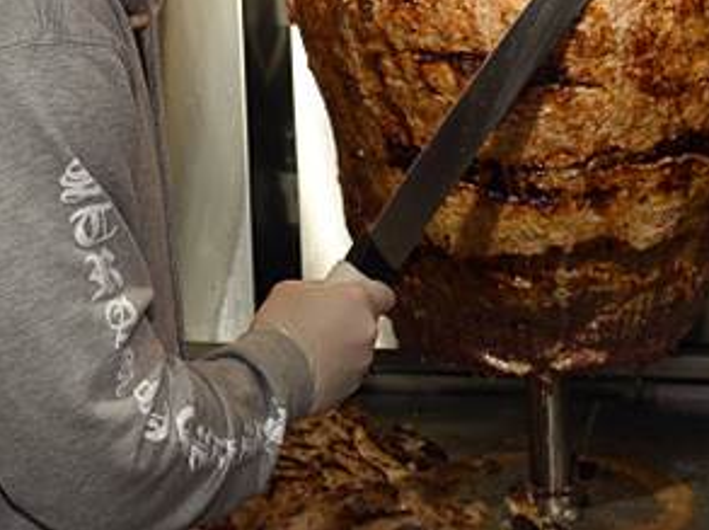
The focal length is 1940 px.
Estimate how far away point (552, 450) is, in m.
2.500
